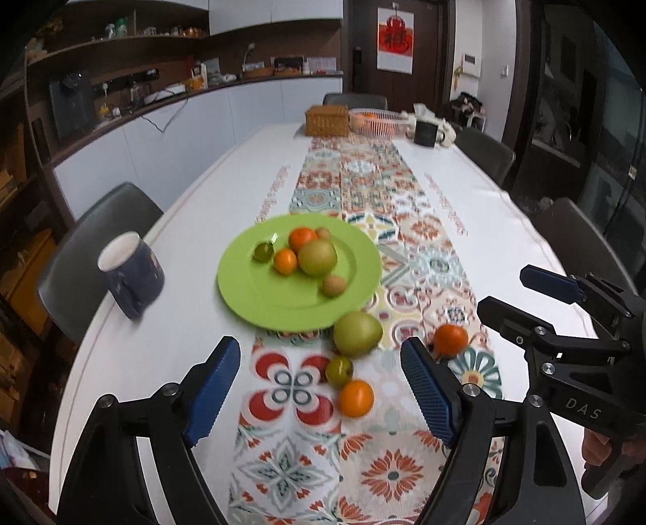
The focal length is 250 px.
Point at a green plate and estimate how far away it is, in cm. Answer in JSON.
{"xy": [270, 299], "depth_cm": 29.6}
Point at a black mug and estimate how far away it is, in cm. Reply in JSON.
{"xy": [133, 272], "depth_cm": 25.4}
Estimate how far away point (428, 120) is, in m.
0.794
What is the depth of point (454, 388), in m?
0.072
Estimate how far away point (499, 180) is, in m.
0.595
